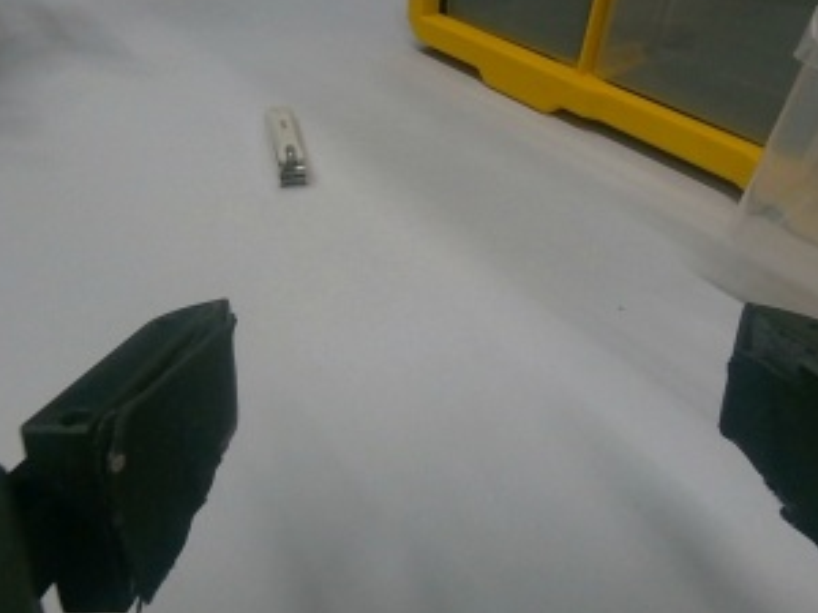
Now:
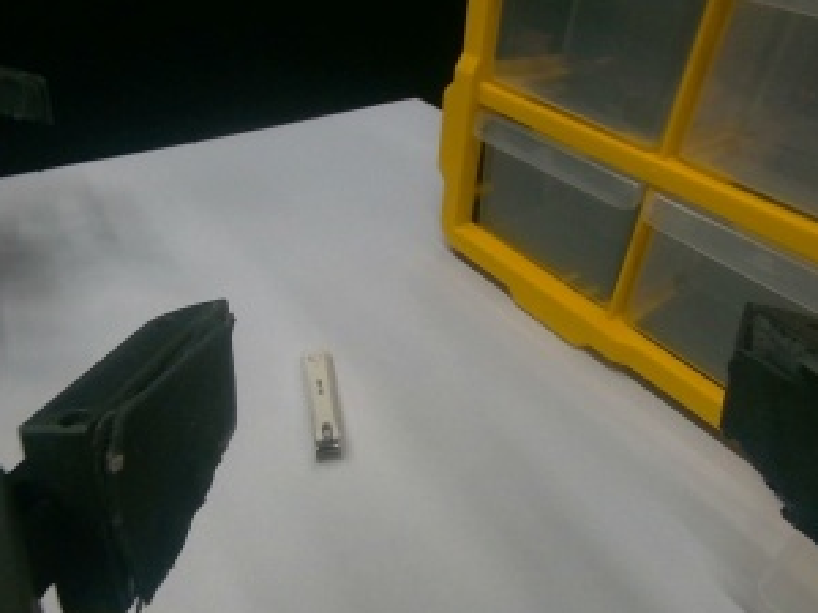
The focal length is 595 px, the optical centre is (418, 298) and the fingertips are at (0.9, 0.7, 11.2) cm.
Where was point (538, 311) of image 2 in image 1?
[509, 86]
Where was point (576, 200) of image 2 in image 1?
out of view
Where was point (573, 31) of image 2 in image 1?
out of view
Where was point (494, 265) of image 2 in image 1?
[462, 47]
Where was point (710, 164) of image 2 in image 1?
out of view
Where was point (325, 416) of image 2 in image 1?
[288, 141]
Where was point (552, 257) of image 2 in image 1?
[521, 31]
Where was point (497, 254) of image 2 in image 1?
[465, 34]
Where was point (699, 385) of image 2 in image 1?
[675, 119]
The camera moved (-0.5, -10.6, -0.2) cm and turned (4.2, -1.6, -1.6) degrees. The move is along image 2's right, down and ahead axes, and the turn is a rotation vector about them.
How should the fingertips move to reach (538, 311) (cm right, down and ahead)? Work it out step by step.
In image 1: (509, 86)
Lens distortion: small
Without the rotation = (509, 86) rotated by (-4.2, 1.6, 1.6) degrees = (529, 136)
Disparity in y = 136 - 311 = -175 px
Pixels from centre = 136 - 298 = -162 px
Depth = (focal length × move down - pixels from centre × move ahead) / disparity = (595 × (-10.6) - (-162) × (-0.2)) / (-175) = (-6307 - 32.4) / (-175) = -6339.4 / (-175) = 36.2 cm
Right of the camera = (x - centre x) × depth / focal length = (538 - 418) × 36.2 / 595 = 7.3 cm
Down from the camera = (y - centre y) × depth / focal length = (311 - 298) × 36.2 / 595 = 0.8 cm
Offset = (right, down, depth) - fingertips = (7.3, 0.8, 36.2) - (0.9, 0.7, 11.2) = (6.4, 0.1, 25.0) cm
Between the fingers? no
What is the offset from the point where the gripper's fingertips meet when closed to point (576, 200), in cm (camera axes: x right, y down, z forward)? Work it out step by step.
In image 1: out of view, so can't triangulate
Depth by eye ≈ 32.4 cm
Right of the camera = (x - centre x) × depth / focal length = (576 - 418) × 32.4 / 595 = 8.6 cm
Down from the camera = (y - centre y) × depth / focal length = (200 - 298) × 32.4 / 595 = -5.3 cm
Offset = (right, down, depth) - fingertips = (8.6, -5.3, 32.4) - (0.9, 0.7, 11.2) = (7.7, -6.0, 21.2) cm
Between the fingers? no
